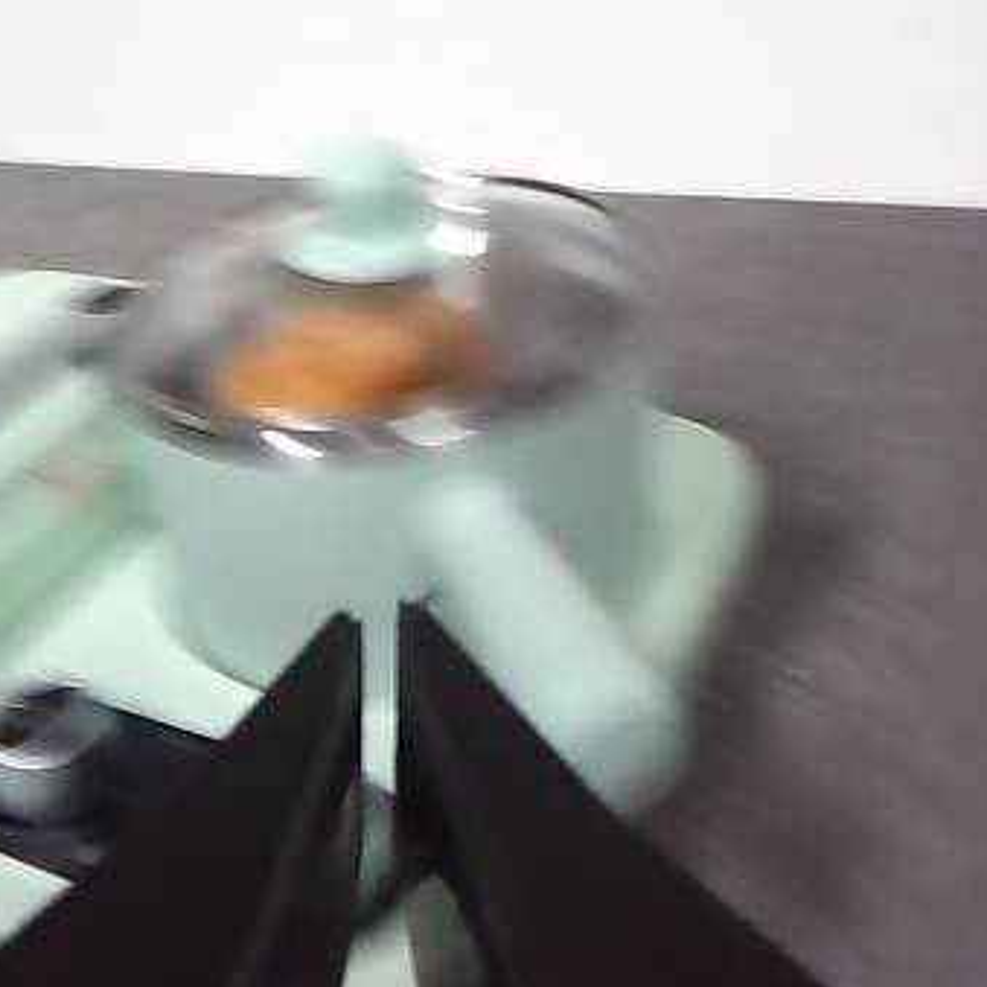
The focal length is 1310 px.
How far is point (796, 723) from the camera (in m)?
0.402
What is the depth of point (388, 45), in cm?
83.5
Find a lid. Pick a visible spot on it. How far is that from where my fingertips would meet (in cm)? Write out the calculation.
Where the fingertips would meet: at (383, 654), depth ~ 12.3 cm
Lid: at (403, 307), depth ~ 37.3 cm
Ahead = object depth - fingertip depth = 37.3 - 12.3 = 25.0 cm
Right of the fingertips ~ 0.8 cm
Down from the fingertips ~ -3.9 cm
Total distance = sqrt(ahead**2 + right**2 + down**2) = sqrt(25.0**2 + 0.8**2 + (-3.9)**2) = 25.3 cm
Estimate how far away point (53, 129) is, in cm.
100.6
